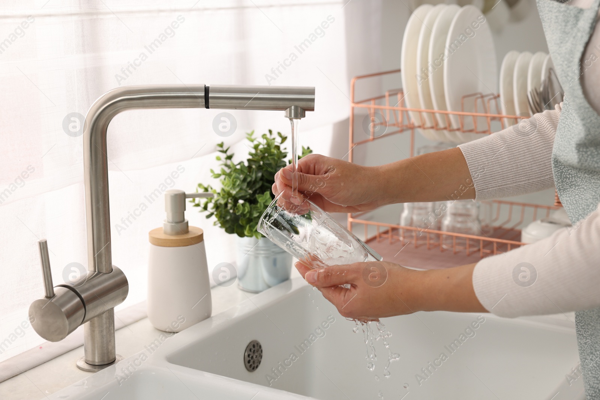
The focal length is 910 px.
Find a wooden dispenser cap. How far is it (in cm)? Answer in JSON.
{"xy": [176, 238], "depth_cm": 117.7}
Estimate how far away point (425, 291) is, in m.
0.917
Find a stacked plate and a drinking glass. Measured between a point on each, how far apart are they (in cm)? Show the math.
Stacked plate: at (447, 68), depth ~ 147.2 cm
Drinking glass: at (312, 235), depth ~ 103.4 cm
Gap across the image ~ 33.7 cm
Depth gap = 147.2 - 103.4 = 43.8 cm
Straight-line distance = sqrt(gap across the image**2 + depth gap**2) = sqrt(33.7**2 + 43.8**2) = 55.3 cm
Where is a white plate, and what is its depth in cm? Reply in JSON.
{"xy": [439, 64], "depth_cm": 149.7}
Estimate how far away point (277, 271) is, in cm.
134.8
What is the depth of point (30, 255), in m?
1.158
